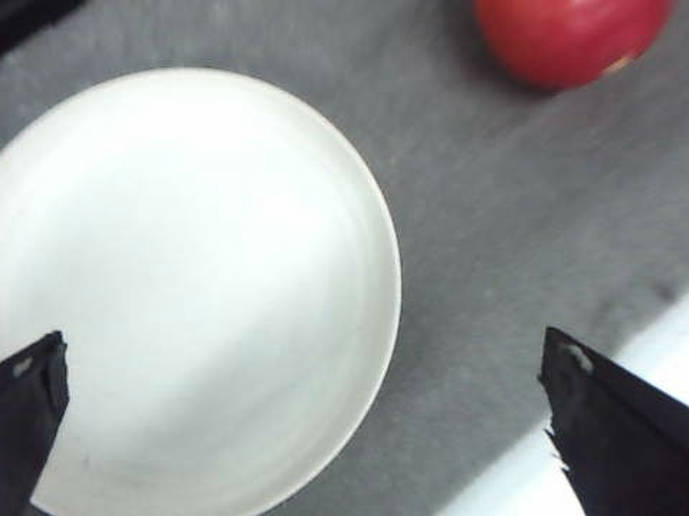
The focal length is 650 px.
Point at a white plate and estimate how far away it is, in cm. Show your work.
Position in the image: (183, 220)
Opposite edges: (41, 117), (307, 480)
Apparent size = sqrt((307 - 41)^2 + (480 - 117)^2) = 450 px
Real size: about 20.6 cm
Distance from the camera = focal length * real size / apparent size = 650 * 20.6 / 450 = 29.8 cm
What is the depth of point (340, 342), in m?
0.289
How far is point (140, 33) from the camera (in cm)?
35.2
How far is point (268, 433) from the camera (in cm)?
28.4
